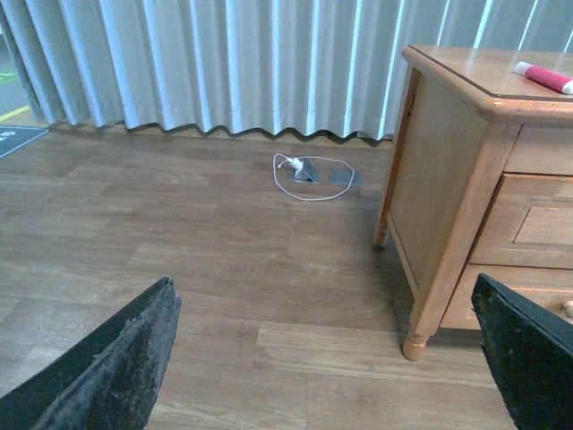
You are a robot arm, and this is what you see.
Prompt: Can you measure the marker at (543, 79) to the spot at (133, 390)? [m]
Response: 0.558 meters

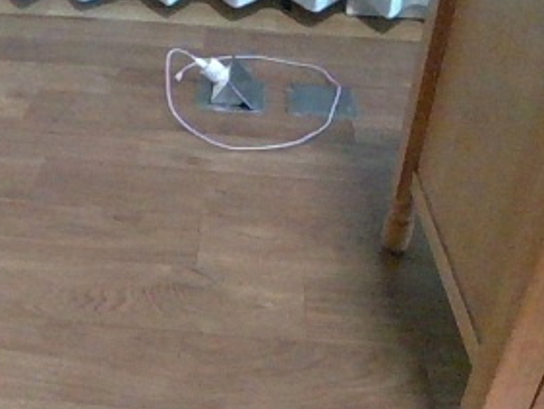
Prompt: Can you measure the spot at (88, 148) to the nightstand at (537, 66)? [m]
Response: 0.774 meters

